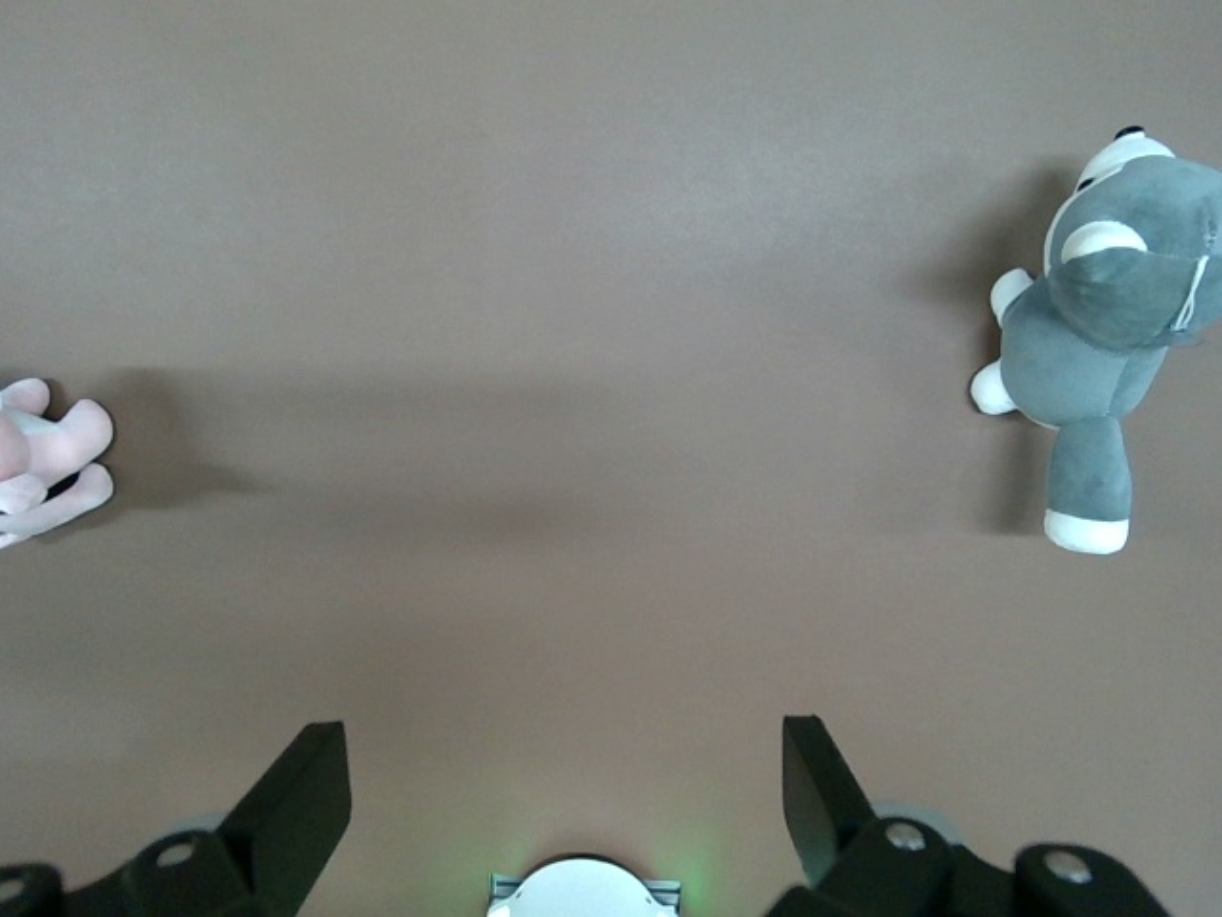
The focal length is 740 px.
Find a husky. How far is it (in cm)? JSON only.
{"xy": [1100, 327], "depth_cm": 45.6}
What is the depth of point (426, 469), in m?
0.613
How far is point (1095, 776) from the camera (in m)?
0.662
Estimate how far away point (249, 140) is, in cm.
55.5
